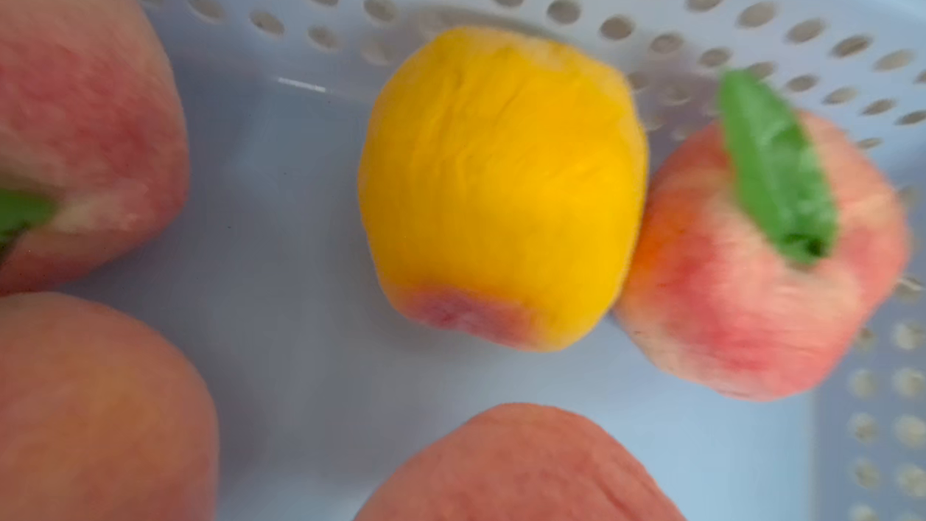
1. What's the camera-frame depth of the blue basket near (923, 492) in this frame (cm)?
15.6
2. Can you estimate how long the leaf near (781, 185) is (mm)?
47
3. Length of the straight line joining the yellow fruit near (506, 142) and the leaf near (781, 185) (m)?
0.066
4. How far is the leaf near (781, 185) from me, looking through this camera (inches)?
4.5
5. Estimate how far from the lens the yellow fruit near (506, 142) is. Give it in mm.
99
